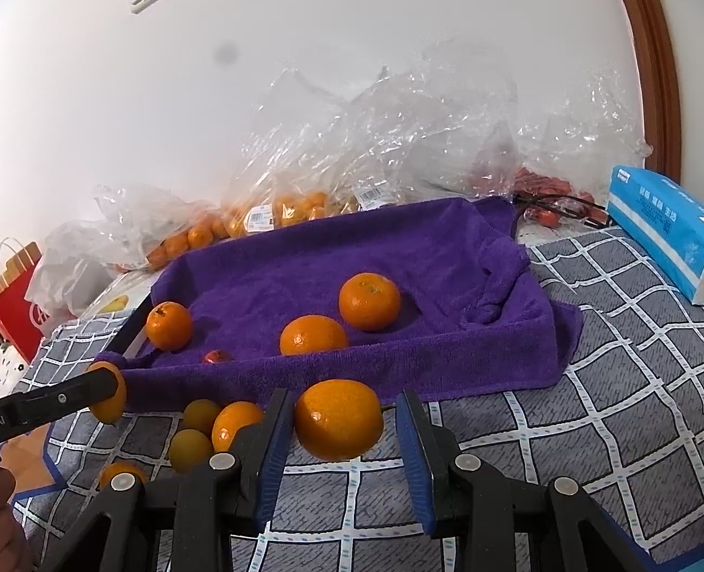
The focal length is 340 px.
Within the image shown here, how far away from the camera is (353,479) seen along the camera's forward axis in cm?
14.0

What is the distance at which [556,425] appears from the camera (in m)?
0.134

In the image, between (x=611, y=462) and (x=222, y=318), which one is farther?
(x=222, y=318)

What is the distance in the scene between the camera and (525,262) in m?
0.189

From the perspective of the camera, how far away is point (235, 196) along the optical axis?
1.543ft

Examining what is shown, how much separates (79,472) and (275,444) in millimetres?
212

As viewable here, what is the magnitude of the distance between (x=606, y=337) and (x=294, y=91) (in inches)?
16.13

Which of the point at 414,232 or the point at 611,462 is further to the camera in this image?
the point at 414,232

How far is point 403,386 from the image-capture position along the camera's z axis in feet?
0.555

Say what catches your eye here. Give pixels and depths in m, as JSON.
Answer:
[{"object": "purple towel-lined tray", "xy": [447, 367], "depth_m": 0.163}]

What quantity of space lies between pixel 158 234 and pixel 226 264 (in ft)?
0.524

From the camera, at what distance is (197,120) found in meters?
0.469

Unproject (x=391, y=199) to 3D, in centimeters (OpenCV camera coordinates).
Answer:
(4.5, -9.7, 36.9)

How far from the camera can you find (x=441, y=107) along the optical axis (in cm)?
29.7

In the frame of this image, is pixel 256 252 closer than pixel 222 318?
No

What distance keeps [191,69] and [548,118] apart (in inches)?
22.10

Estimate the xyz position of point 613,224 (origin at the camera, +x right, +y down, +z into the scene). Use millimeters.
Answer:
(273, -70, 268)

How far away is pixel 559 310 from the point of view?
0.188 meters
